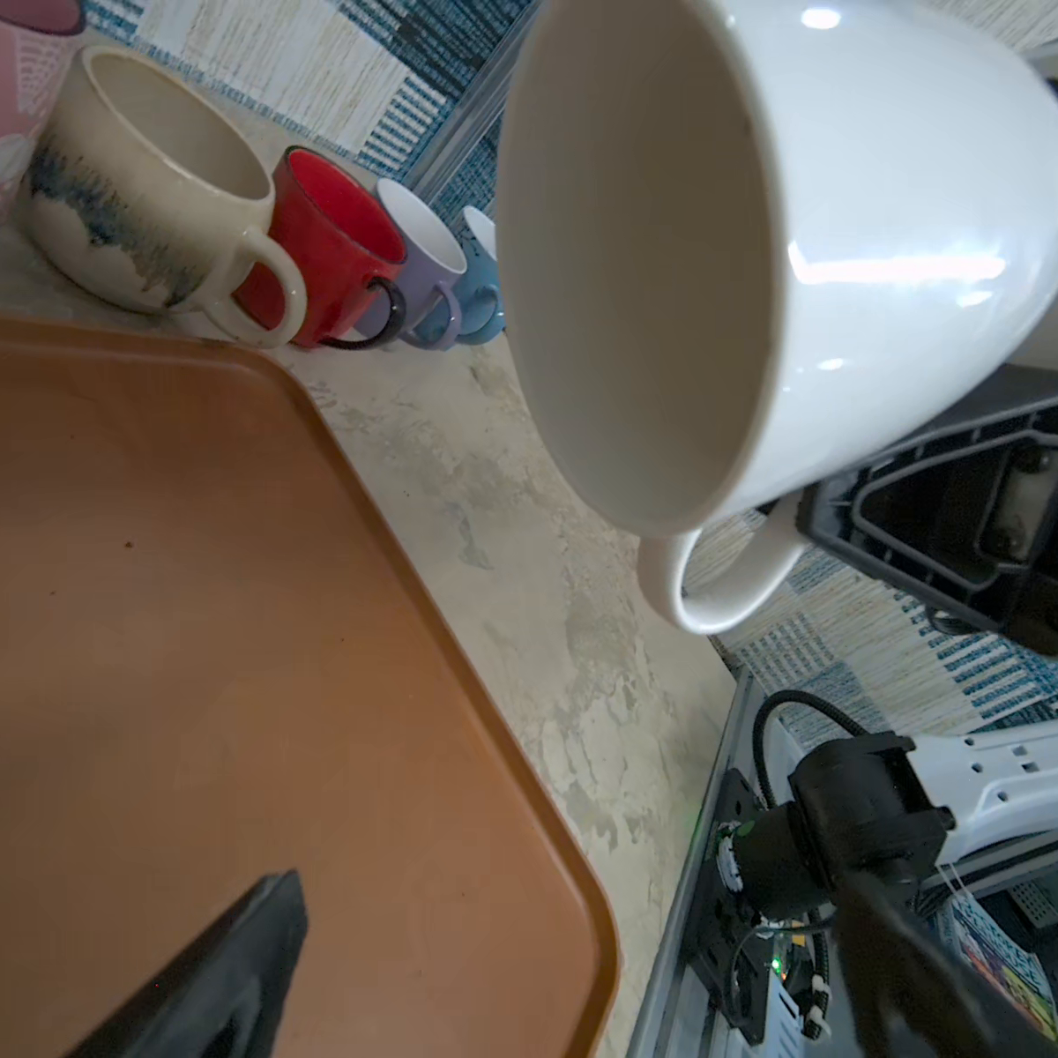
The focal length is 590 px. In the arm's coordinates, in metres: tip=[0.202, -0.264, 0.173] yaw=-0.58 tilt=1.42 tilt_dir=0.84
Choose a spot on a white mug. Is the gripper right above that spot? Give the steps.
White mug: at (793, 185)
Going straight down, the gripper lands at: (153, 1049)
Offset right in the image ~ -0.039 m (measured parallel to the ground, though from here the point appears right of the landing spot)
Offset up in the image ~ 0.033 m
Image right, in the arm's axes = (cos(yaw), sin(yaw)) = (cos(-0.58), sin(-0.58)) = (0.836, -0.548)
Image up, in the arm's axes = (-sin(yaw), cos(yaw)) = (0.548, 0.836)
Move = offset right * image right + offset up * image up = -0.039 * (0.836, -0.548) + 0.033 * (0.548, 0.836) = (-0.015, 0.049) m
New position = tip + move = (0.202, -0.264) + (-0.015, 0.049) = (0.187, -0.215) m
Distance to move = sqrt((-0.015)**2 + 0.049**2) = 0.051 m
Lined up (within 0.02 m)? 0.051 >= 0.02, so no
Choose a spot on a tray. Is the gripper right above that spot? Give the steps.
Tray: at (118, 685)
Going straight down, the gripper lands at: (153, 1049)
Offset right in the image ~ -0.056 m
Offset up in the image ~ 0.086 m
Image right, in the arm's axes = (cos(yaw), sin(yaw)) = (cos(-0.58), sin(-0.58)) = (0.836, -0.548)
Image up, in the arm's axes = (-sin(yaw), cos(yaw)) = (0.548, 0.836)
Move = offset right * image right + offset up * image up = -0.056 * (0.836, -0.548) + 0.086 * (0.548, 0.836) = (0.000, 0.103) m
New position = tip + move = (0.202, -0.264) + (0.000, 0.103) = (0.202, -0.161) m
Distance to move = sqrt(0.000**2 + 0.103**2) = 0.103 m
Lined up (within 0.02 m)? 0.103 >= 0.02, so no
